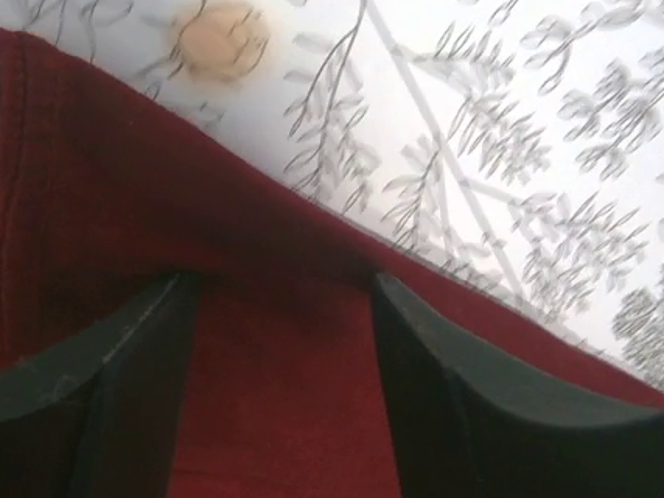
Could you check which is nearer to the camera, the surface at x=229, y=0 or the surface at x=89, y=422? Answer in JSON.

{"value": "surface at x=89, y=422"}

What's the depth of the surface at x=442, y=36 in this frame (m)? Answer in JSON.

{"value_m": 0.145}

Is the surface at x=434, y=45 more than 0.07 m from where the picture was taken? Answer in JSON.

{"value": true}

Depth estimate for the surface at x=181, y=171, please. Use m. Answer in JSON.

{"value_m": 0.129}

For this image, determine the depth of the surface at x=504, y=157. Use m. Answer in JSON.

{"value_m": 0.163}

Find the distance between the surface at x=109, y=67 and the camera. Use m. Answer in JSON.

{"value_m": 0.127}

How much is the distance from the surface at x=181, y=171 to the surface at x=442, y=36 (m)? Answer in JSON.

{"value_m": 0.070}

